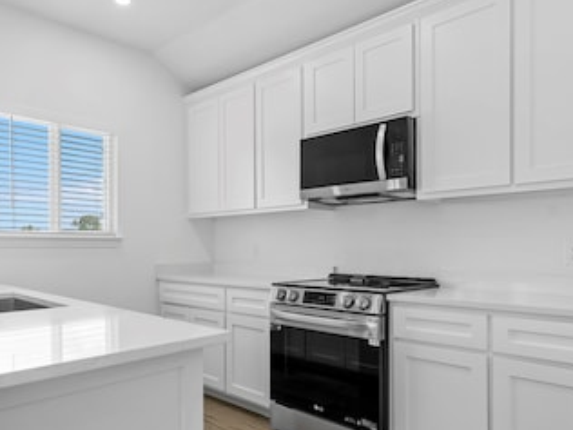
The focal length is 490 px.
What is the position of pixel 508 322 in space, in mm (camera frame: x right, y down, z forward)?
(937, 466, 2146)

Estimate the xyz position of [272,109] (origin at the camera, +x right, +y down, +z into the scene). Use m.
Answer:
(-0.12, -0.76, 3.64)

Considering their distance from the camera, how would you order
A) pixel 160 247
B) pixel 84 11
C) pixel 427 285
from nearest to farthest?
pixel 427 285 → pixel 84 11 → pixel 160 247

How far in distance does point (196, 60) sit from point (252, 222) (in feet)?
4.68

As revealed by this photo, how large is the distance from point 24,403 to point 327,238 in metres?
2.82

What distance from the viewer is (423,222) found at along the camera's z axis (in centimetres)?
316

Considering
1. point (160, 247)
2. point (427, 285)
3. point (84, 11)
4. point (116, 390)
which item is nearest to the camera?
point (116, 390)

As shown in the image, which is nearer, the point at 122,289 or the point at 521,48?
the point at 521,48

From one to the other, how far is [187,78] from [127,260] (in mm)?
1693

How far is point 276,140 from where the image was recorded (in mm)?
3604

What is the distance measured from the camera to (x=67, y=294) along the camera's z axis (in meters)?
3.49

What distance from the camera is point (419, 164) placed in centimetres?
287

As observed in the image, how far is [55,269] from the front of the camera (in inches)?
135

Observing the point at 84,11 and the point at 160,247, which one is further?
the point at 160,247

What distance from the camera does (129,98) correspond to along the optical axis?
4.00 m

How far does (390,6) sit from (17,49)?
252 centimetres

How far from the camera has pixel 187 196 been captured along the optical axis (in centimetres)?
435

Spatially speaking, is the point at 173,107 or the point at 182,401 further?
the point at 173,107

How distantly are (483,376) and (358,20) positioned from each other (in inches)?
91.9

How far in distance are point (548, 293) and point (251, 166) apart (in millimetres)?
2147

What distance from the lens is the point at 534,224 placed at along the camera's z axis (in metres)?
2.73

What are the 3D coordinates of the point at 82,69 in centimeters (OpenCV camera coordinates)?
(-158, -110, 370)

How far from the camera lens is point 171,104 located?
4321 millimetres
